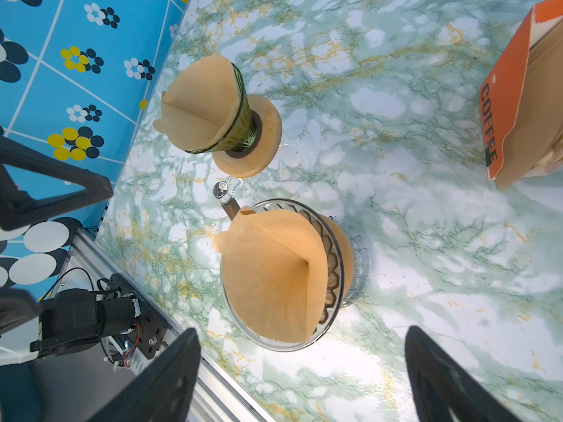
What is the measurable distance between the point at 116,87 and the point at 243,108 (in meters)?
0.590

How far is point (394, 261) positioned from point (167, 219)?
0.449m

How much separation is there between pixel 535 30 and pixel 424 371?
0.868 ft

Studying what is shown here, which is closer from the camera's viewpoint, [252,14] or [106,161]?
[252,14]

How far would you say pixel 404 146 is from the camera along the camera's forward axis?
312 millimetres

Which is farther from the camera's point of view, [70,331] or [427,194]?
[70,331]

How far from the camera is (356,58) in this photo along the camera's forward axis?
0.366 m

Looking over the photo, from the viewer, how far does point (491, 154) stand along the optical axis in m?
0.252

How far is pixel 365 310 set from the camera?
0.308 metres

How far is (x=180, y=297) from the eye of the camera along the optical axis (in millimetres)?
470

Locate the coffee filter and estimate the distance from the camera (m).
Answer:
(273, 278), 0.222 m

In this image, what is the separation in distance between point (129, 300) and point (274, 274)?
41.3cm

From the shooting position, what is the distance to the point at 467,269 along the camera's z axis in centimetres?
26.0

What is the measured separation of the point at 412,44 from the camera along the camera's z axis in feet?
1.071

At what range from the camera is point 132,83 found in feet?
2.135

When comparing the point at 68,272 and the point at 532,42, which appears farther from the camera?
the point at 68,272

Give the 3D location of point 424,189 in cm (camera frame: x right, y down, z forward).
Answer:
(18.7, -2.6, 29.3)

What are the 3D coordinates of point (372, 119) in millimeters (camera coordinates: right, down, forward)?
(137, -129, 340)

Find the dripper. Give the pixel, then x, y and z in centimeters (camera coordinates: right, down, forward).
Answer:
(334, 263), at (4.0, 3.6, 17.1)
